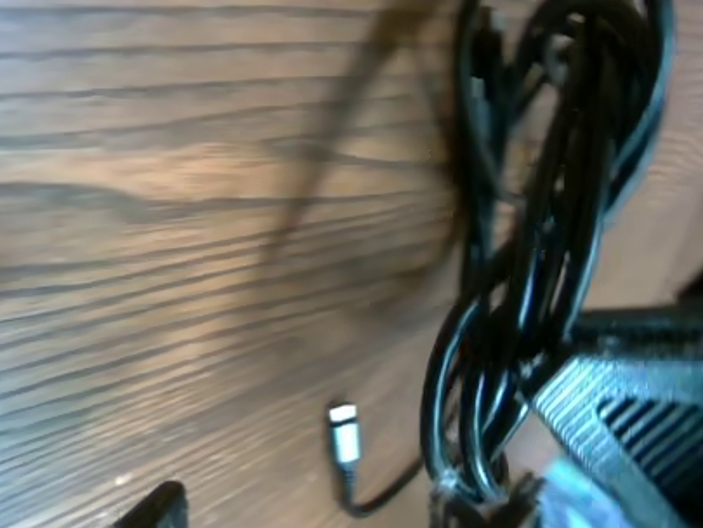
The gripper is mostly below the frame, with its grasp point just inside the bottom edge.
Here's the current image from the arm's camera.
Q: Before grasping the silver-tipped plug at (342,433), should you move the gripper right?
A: Yes.
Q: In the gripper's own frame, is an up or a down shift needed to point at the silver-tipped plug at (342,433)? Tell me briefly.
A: It's down in the gripper's frame.
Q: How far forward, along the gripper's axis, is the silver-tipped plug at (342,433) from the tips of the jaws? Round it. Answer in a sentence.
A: The approach depth from the fingertips to the silver-tipped plug at (342,433) is about 11 centimeters.
